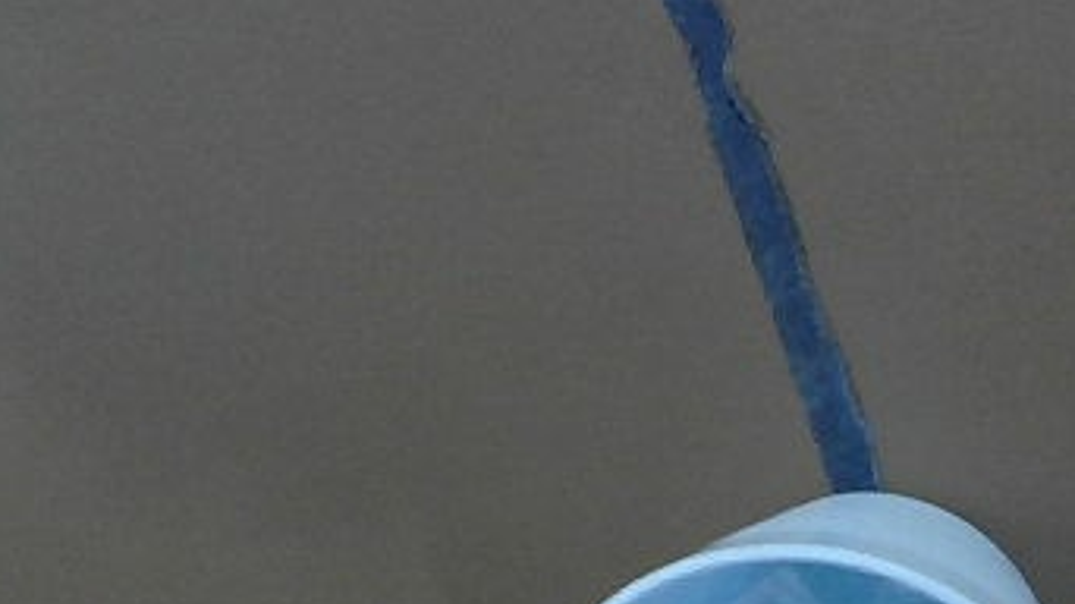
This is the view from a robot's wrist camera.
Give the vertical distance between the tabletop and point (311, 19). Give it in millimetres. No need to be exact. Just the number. 0
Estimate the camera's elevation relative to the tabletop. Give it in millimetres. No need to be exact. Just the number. 250
